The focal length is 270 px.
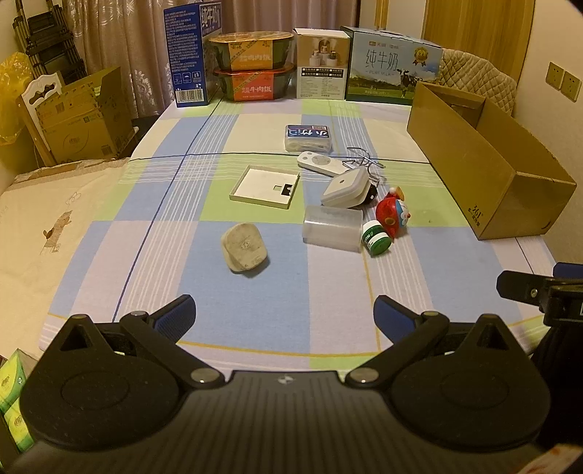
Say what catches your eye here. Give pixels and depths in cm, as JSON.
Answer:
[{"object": "green-capped bottle", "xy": [376, 239], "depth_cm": 30.6}, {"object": "white box lid", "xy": [265, 186], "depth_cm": 41.1}, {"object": "table", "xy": [277, 292], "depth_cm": 28.7}, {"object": "tub", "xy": [332, 228], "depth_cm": 32.1}]

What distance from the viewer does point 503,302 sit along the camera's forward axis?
0.264m

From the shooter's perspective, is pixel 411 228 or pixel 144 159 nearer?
pixel 411 228

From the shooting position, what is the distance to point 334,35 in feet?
1.725

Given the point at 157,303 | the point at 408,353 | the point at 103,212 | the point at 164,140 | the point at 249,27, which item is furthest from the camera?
the point at 249,27

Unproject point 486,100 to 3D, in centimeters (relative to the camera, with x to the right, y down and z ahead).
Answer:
(48.4, -31.4, 46.2)

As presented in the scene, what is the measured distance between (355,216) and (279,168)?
167 millimetres

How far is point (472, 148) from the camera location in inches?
12.93

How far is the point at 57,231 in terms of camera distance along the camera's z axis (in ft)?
2.263

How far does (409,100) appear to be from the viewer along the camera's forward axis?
0.651 m

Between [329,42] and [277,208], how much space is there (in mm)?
465

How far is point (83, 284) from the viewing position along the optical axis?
0.909ft

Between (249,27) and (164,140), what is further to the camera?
(249,27)

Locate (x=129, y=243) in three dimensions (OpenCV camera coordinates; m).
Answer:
(-0.213, 0.017, 0.328)

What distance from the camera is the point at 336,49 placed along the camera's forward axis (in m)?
0.549

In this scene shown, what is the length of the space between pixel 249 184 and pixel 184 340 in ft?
0.829

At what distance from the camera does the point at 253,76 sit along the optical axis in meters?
0.572

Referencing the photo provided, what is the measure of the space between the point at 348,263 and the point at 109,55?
1.910 meters
